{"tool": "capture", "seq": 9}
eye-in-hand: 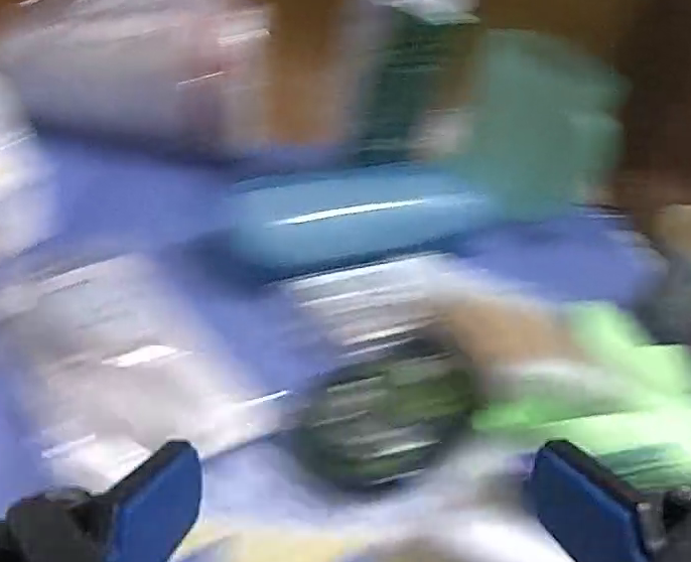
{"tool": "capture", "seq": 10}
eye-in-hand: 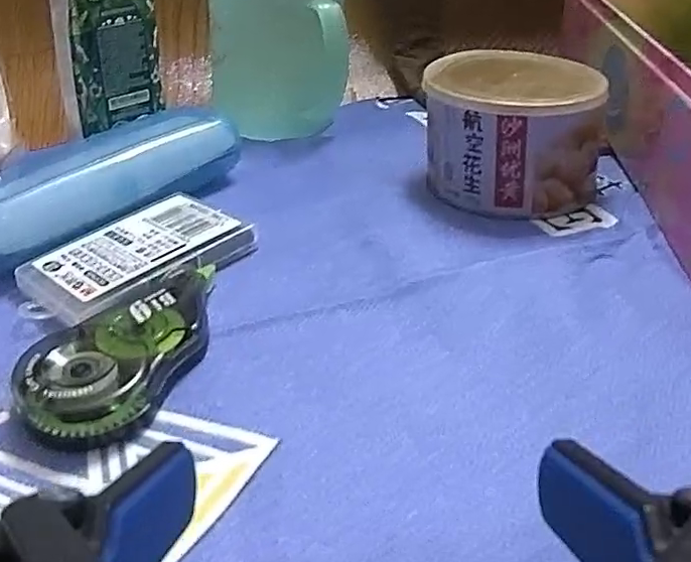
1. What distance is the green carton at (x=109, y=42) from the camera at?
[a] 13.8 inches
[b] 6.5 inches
a
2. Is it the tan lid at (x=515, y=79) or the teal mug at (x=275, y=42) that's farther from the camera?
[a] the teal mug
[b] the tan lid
a
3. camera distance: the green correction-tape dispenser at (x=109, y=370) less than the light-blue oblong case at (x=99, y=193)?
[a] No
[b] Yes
b
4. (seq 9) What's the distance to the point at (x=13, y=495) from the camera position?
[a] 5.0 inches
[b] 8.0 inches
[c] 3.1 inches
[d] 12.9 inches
b
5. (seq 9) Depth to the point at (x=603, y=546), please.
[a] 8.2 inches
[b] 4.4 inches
b
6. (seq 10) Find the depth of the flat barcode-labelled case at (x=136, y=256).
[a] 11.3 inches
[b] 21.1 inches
a
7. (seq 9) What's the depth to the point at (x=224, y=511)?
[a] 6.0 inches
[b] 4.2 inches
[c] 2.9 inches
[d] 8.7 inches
d
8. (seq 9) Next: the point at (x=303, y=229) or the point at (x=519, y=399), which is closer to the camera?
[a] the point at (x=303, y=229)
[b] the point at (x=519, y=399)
b
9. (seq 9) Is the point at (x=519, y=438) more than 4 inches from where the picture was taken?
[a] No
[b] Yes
b
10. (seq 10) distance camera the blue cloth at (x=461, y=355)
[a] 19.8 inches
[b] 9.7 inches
b
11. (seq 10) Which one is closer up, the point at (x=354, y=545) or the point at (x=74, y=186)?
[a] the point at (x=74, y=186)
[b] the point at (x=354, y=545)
b
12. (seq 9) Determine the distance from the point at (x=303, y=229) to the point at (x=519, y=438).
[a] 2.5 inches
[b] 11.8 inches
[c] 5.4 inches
c
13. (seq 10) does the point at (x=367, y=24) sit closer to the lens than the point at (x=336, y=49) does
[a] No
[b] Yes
a
